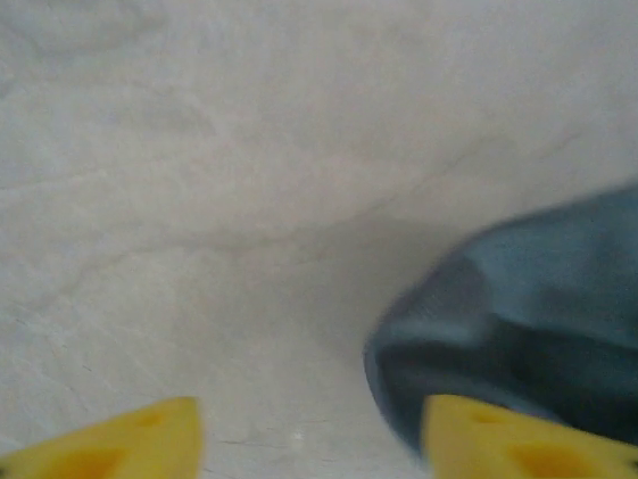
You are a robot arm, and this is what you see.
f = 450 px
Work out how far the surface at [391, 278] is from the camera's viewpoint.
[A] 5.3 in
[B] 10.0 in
B

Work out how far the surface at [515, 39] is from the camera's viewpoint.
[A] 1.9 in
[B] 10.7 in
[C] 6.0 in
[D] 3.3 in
B

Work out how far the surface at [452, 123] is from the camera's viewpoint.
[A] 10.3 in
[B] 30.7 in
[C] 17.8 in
A

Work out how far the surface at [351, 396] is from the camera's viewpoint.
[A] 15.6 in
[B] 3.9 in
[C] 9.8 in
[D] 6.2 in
C

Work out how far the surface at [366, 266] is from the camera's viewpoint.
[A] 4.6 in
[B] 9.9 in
B

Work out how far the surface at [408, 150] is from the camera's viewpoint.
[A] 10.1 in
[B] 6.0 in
A

